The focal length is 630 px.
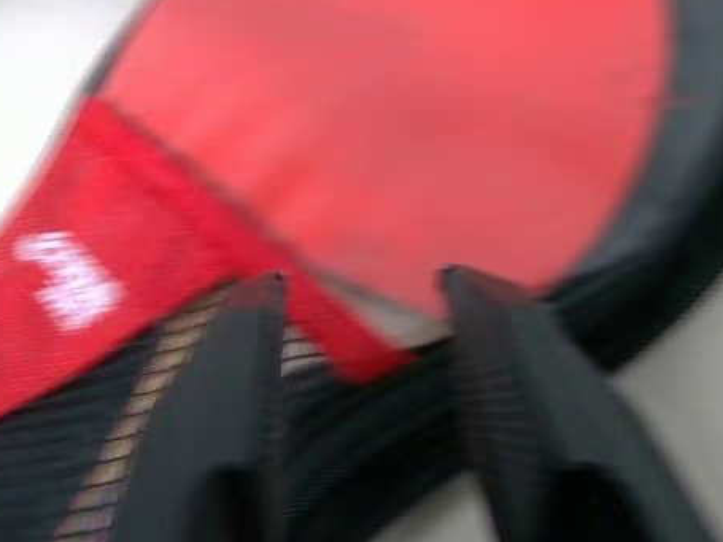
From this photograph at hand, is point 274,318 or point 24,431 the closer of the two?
point 274,318

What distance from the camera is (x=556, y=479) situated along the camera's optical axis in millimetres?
66

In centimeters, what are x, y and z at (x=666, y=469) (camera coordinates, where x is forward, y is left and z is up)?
(6.6, -3.0, -2.0)

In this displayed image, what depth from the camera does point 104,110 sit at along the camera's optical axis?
179 millimetres

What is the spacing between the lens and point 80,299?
158 millimetres

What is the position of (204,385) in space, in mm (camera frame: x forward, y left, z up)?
(69, 17, -13)

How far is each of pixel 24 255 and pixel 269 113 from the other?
0.079m

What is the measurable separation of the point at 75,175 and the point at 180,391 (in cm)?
12.8

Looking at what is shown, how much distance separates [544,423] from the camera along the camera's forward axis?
0.067 m

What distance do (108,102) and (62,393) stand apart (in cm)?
8.9

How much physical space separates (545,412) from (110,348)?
104 mm

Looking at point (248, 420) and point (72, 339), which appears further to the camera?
point (72, 339)

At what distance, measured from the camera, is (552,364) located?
0.241 feet

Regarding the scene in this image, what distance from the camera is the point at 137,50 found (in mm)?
188

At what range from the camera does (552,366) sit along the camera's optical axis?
7.3 cm

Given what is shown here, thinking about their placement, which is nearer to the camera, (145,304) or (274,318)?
(274,318)

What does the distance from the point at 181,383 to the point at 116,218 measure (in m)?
0.112

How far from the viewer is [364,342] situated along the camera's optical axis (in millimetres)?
127

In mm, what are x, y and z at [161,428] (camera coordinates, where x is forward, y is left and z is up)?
(64, 21, -16)

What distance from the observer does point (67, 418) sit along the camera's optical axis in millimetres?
142

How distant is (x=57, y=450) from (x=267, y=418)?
0.103 metres
